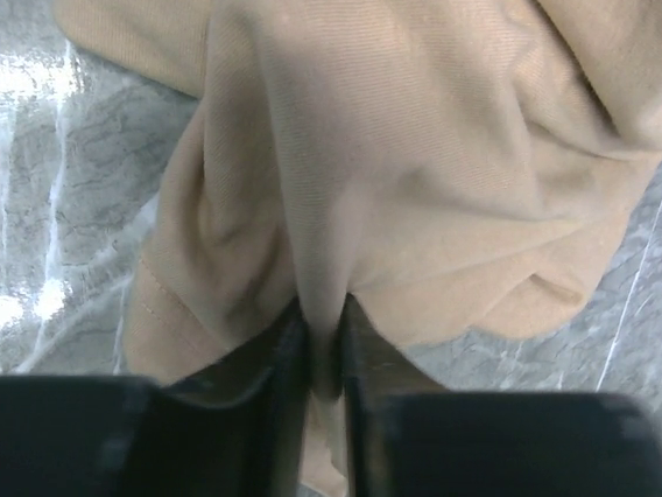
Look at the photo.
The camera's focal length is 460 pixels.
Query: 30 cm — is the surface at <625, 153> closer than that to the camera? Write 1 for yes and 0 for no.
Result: 1
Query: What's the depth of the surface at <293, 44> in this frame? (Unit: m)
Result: about 0.097 m
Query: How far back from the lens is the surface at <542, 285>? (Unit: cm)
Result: about 17.8 cm
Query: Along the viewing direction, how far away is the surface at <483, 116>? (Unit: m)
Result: about 0.115 m
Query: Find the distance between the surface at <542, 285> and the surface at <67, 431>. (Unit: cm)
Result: about 17.9 cm
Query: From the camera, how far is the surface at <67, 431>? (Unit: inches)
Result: about 1.3 in
